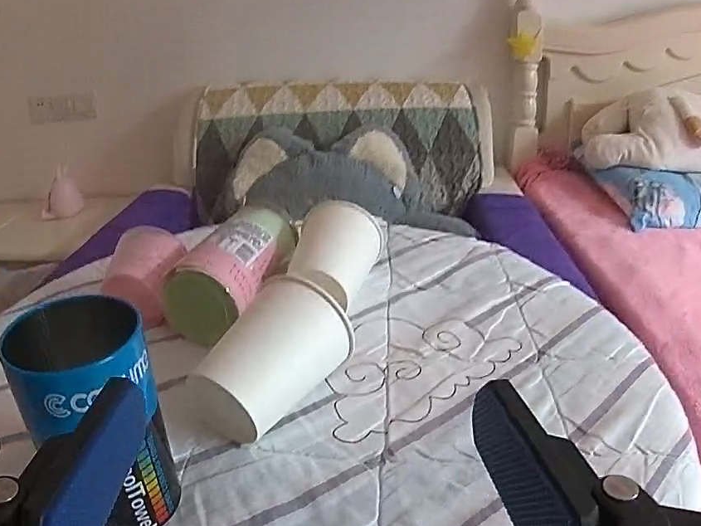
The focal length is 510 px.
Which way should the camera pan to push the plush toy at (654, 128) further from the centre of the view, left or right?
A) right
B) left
B
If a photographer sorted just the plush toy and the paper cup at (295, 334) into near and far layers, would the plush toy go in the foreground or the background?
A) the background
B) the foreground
A
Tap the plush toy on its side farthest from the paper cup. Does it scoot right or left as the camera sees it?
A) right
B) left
B
